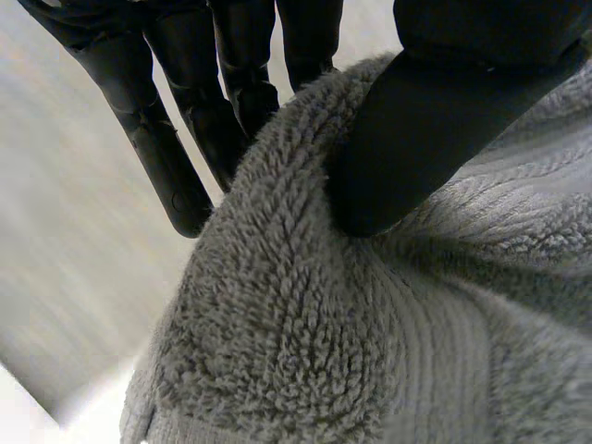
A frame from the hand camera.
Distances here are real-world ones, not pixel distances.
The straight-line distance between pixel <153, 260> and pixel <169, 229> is 5.7cm.
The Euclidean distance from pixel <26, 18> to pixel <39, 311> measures 41.6cm.
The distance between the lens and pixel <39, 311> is 54.8cm.
